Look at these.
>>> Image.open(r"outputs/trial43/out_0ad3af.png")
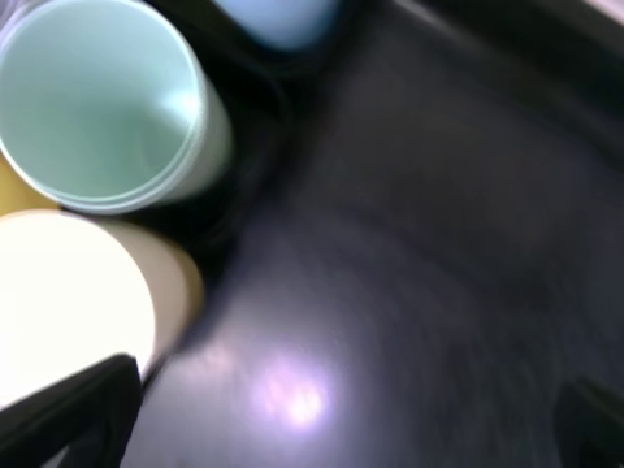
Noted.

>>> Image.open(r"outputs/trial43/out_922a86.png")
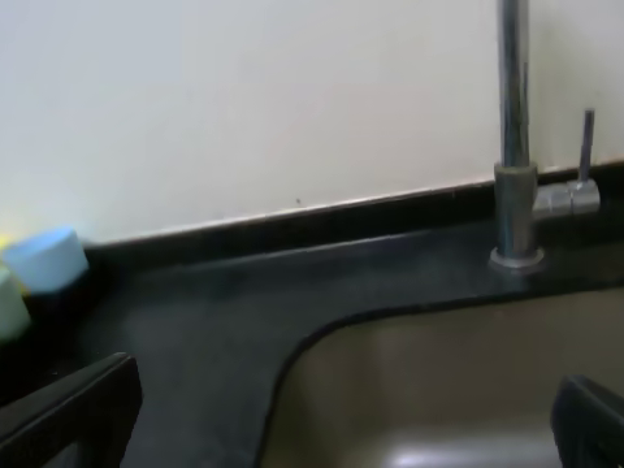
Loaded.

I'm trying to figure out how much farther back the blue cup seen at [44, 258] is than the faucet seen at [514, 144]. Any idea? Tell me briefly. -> It's 0.145 metres deeper.
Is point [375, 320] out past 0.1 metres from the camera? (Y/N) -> Y.
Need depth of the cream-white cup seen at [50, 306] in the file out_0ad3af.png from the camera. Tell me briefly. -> About 0.153 metres.
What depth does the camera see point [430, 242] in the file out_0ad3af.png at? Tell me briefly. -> Depth: 0.246 metres.
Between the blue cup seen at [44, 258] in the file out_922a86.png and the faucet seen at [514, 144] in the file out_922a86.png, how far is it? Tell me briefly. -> Roughly 0.457 metres.
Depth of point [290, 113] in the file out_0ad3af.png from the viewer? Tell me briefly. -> I'd say 0.244 metres.
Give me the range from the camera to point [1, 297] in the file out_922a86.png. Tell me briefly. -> It's about 0.433 metres away.
